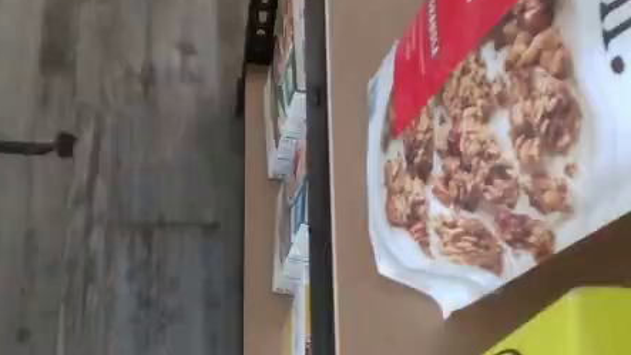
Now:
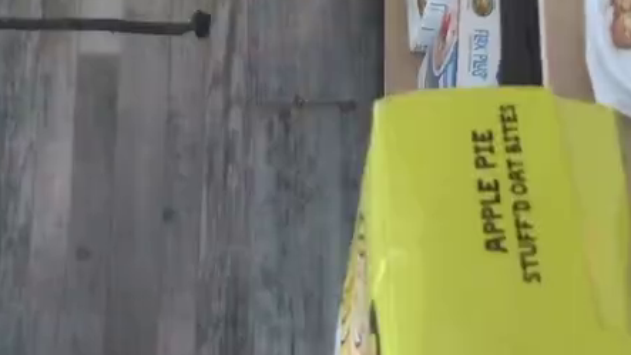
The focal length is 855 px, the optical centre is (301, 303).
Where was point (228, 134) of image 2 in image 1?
[89, 254]
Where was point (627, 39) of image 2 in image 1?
[398, 218]
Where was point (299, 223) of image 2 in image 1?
[160, 343]
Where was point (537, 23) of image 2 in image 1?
[328, 193]
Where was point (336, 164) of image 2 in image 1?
[199, 285]
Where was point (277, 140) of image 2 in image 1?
[139, 260]
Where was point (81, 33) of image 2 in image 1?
out of view
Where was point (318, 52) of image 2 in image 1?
[182, 175]
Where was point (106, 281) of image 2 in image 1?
out of view
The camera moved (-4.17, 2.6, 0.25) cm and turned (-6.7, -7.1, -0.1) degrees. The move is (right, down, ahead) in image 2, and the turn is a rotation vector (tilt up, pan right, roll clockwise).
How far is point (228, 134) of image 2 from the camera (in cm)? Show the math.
Match in image 1: (89, 254)
Lens distortion: small
With the camera's turn undone = (89, 254) rotated by (6.7, 7.1, 0.1) degrees = (197, 154)
Disparity in x = 197 - 228 = -31 px
Pixels from centre = 197 - 301 = -104 px
Depth = (focal length * move right - pixels from centre * move ahead) / disparity = (855 * (-4.17) - (-104) * 0.25) / (-31) = (-3565.35 - (-26)) / (-31) = -3539.35 / (-31) = 114.2 cm
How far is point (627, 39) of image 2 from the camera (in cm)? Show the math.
Match in image 1: (398, 218)
Lens distortion: small
With the camera's turn undone = (398, 218) rotated by (6.7, 7.1, 0.1) degrees = (511, 112)
Disparity in x = 511 - 627 = -116 px
Pixels from centre = 511 - 301 = 210 px
Depth = (focal length * move right - pixels from centre * move ahead) / disparity = (855 * (-4.17) - 210 * 0.25) / (-116) = (-3565.35 - 52.5) / (-116) = -3617.85 / (-116) = 31.2 cm
